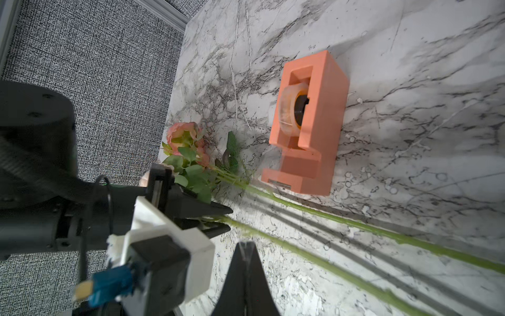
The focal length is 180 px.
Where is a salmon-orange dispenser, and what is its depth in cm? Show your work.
Position in the image: (314, 82)
Opposite edges: (294, 191), (319, 52)
Span in the image = sqrt((319 - 294)**2 + (191 - 52)**2) = 141 px
Actual span ~ 11.3 cm
Depth = focal length * actual span / span in the image = 180 * 11.3 / 141 = 14.4 cm
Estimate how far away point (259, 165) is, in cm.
26.0
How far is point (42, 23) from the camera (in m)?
0.476
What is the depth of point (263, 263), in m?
0.223
